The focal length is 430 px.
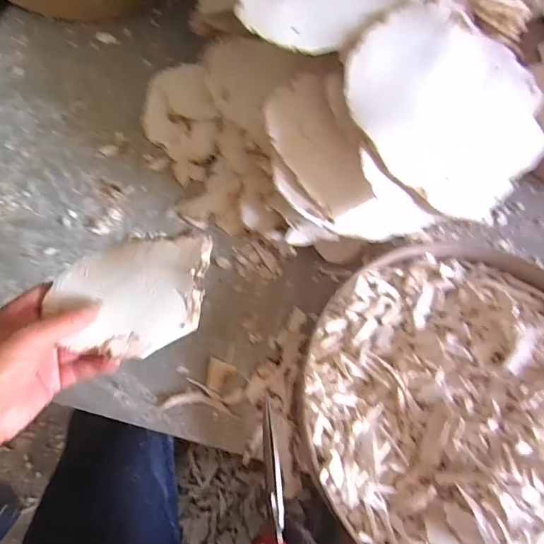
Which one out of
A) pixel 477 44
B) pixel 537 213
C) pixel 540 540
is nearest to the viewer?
pixel 540 540

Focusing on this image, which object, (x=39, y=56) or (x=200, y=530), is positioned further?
(x=200, y=530)

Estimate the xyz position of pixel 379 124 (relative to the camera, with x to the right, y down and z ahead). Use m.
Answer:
(0.089, -0.122, 0.359)

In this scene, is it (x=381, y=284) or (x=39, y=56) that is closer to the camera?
(x=381, y=284)

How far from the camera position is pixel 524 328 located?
0.40 meters

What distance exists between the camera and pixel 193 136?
0.49m

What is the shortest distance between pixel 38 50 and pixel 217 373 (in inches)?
18.04

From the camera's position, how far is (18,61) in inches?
20.74

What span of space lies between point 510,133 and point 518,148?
1.6cm

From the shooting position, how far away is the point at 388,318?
1.360 ft

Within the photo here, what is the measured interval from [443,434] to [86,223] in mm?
399

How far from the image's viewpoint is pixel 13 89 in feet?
1.67

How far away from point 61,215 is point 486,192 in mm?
416

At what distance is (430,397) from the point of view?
377 mm

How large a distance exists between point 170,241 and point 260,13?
0.21 meters

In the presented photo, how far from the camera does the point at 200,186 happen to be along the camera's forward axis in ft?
1.60

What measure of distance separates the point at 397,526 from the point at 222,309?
24.1 cm

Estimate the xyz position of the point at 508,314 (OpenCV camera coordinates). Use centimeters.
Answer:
(22.0, 3.9, 40.1)

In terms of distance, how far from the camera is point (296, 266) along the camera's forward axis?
45.4cm

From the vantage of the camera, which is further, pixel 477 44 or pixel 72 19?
pixel 72 19

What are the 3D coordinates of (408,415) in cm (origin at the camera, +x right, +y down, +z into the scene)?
(12.0, 12.7, 37.7)

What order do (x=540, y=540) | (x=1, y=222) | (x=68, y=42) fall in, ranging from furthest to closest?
(x=68, y=42) → (x=1, y=222) → (x=540, y=540)

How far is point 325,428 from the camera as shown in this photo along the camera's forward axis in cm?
36.2
